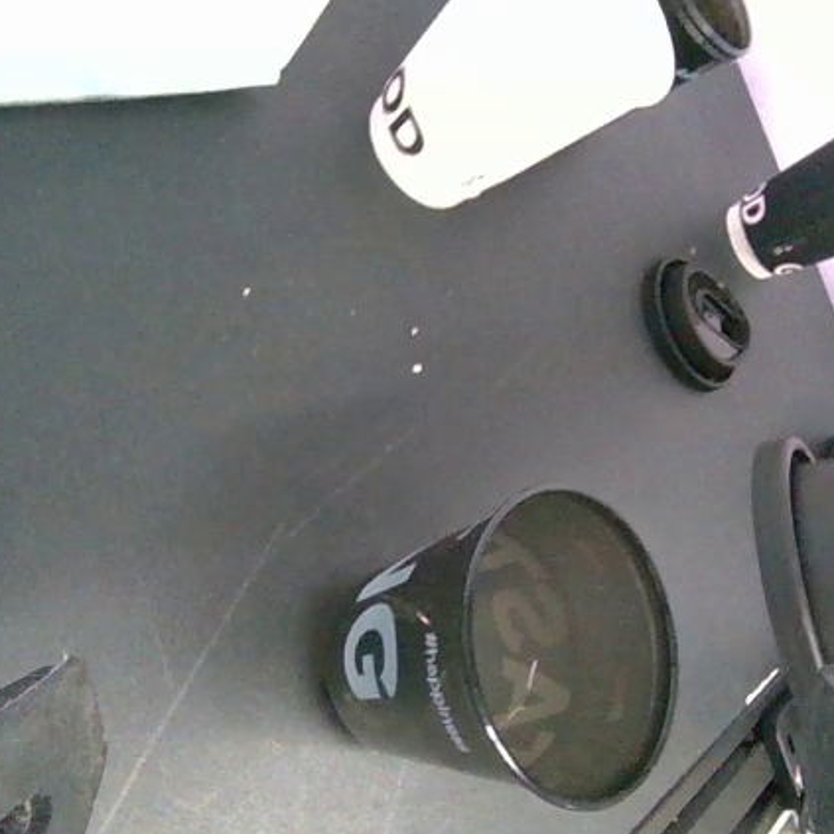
Prompt: As a diptych made by cutting this image in two, which panel shows the lid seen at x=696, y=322, left or right?
Response: right

Prompt: Which side edge of the image is the lid not nearer to than the cup, right or left?
Response: left

Prompt: Suppose the image is a map with north at the top. Is the lid north of the cup?
Response: yes

Prompt: If the lid and the cup were slid sideways until both sat on one line of sight from the camera, which would block the view of the other, the lid or the cup?
Response: the cup

Prompt: In a depth map where nearer surfaces are rendered brighter, which of the cup or the lid would appear darker?
Response: the lid

